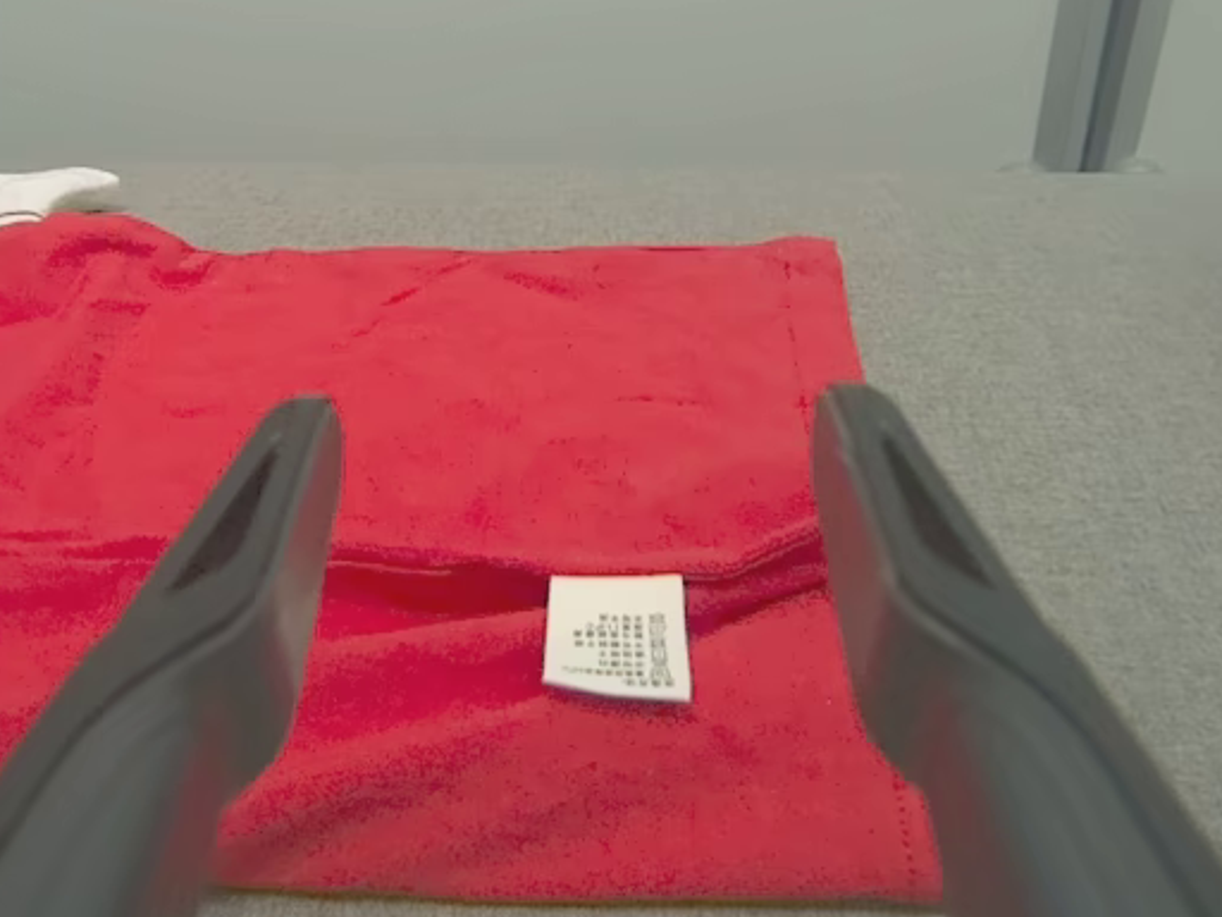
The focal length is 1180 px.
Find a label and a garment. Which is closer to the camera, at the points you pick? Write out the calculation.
Label: pixel (616, 638), depth ≈ 21.6 cm
Garment: pixel (108, 490), depth ≈ 27.9 cm
Depths: 21.6 < 27.9
Closer to the camera: label
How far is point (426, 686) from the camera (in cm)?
21.7
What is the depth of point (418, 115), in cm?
78.5
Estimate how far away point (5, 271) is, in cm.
35.5
